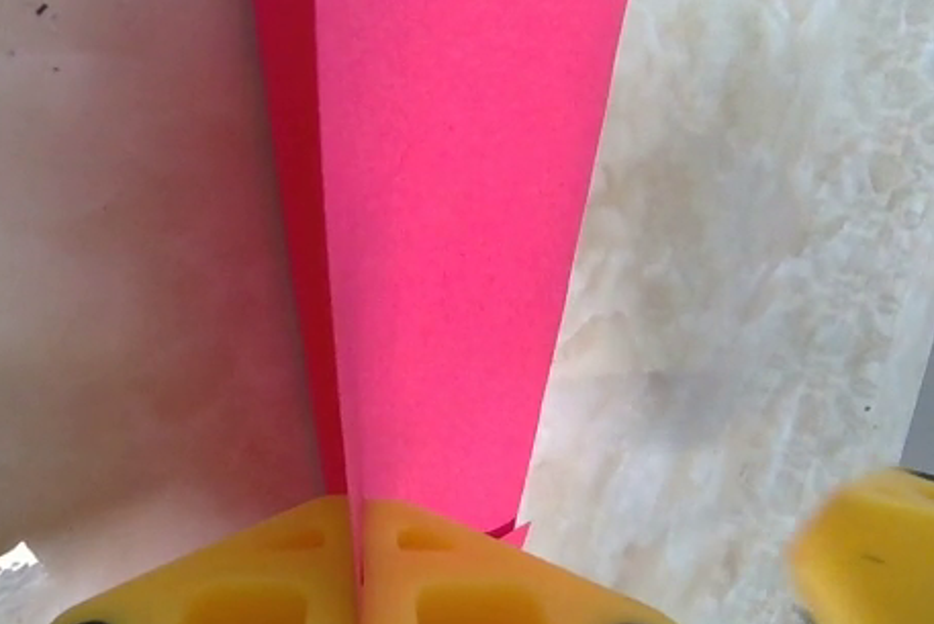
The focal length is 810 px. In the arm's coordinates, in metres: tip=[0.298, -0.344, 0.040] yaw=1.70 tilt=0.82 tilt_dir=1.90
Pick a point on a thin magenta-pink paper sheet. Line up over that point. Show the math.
Thin magenta-pink paper sheet: at (452, 156)
Where the gripper would land: (228, 453)
Gap right in the picture ≈ 0.044 m
Gap up in the picture ≈ 0.036 m
Picture right, in the arm's axes = (cos(yaw), sin(yaw)) = (cos(1.70), sin(1.70)) = (-0.129, 0.992)
Picture up, in the arm's axes = (-sin(yaw), cos(yaw)) = (-0.992, -0.129)
Move = gap right · picture right + gap up · picture up = 0.044 · (-0.129, 0.992) + 0.036 · (-0.992, -0.129) = (-0.041, 0.039) m
New position = tip + move = (0.298, -0.344) + (-0.041, 0.039) = (0.257, -0.305) m
Length of the move = √((-0.041)² + 0.039²) = 0.057 m
Lined up before moving (within 0.02 m)? 0.057 ≥ 0.02, so no
